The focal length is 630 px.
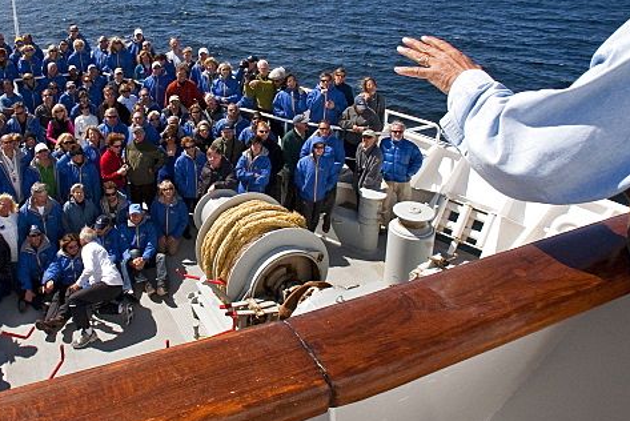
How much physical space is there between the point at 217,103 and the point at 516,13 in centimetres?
5050

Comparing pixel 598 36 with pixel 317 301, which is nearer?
pixel 317 301

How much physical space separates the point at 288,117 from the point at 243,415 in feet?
31.6

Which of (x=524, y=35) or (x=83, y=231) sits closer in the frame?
(x=83, y=231)

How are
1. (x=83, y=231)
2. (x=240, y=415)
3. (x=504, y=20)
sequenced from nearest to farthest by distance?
(x=240, y=415), (x=83, y=231), (x=504, y=20)

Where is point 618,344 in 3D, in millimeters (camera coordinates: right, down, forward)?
(810, 352, 1938)

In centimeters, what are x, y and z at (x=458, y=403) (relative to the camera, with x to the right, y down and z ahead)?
(40, 55, 202)

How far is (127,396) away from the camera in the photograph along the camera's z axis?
3.58 feet

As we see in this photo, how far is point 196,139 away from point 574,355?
282 inches

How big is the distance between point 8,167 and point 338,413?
750 centimetres

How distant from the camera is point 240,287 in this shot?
201 inches

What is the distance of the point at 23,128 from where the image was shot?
30.7 feet

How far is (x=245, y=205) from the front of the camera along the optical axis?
19.5 feet

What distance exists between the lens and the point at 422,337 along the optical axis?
1.37 meters

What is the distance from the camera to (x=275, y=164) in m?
9.52

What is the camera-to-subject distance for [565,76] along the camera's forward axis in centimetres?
3071

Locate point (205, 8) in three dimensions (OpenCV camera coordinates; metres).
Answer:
(-9.86, -18.19, 53.98)

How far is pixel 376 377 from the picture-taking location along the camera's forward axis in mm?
1290

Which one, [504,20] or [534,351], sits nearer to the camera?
[534,351]

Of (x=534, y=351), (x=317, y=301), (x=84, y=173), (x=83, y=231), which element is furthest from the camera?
(x=84, y=173)

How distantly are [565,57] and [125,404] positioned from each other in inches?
1522

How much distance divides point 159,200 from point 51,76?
621cm

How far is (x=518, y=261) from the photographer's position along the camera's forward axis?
1.66 meters
